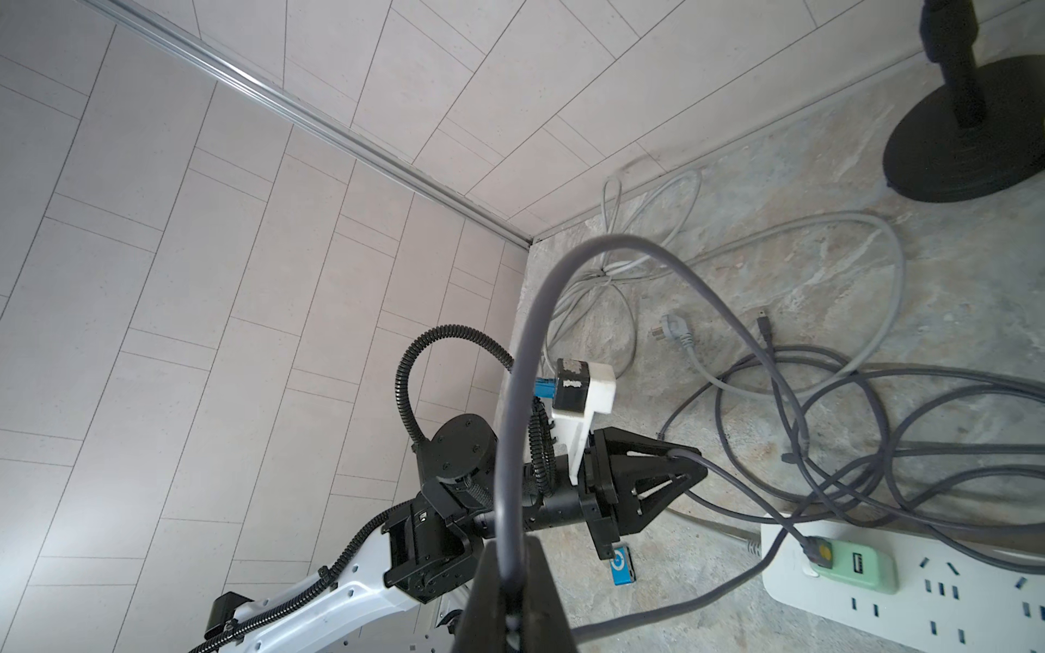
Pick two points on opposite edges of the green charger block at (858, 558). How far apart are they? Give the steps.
Real size ≈ 2.9 cm
Opposite edges: (851, 584), (862, 545)
Size in pixels = √((862 − 851)² + (584 − 545)²) = 41 px
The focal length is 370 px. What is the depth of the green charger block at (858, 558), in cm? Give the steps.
Distance = focal length × real size / size in pixels = 370 × 2.9 / 41 = 26.2 cm
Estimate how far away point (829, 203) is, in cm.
40.9
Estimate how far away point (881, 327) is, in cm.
33.5
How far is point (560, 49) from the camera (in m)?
0.477
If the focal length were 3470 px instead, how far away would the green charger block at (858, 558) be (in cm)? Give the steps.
Distance = focal length × real size / size in pixels = 3470 × 2.9 / 41 = 245.4 cm
